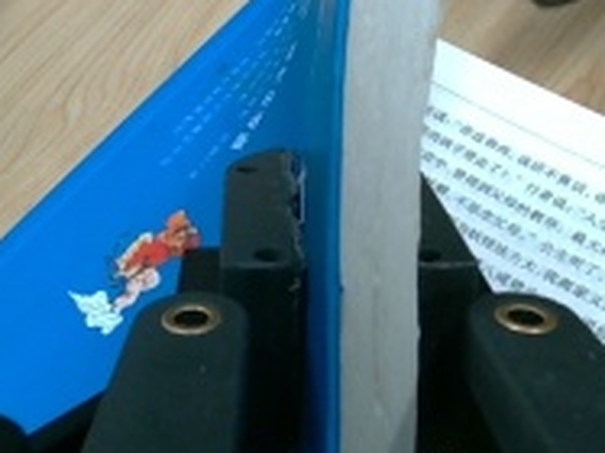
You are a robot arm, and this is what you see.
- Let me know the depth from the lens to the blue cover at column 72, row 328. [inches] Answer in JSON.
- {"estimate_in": 7.9}
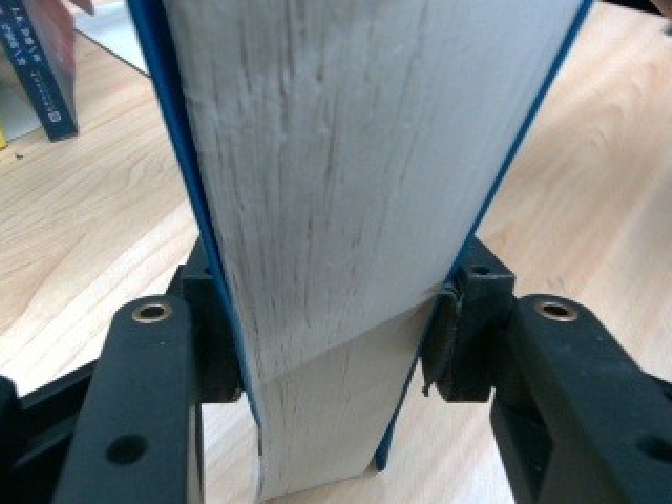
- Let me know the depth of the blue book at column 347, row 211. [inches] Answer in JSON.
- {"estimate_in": 2.4}
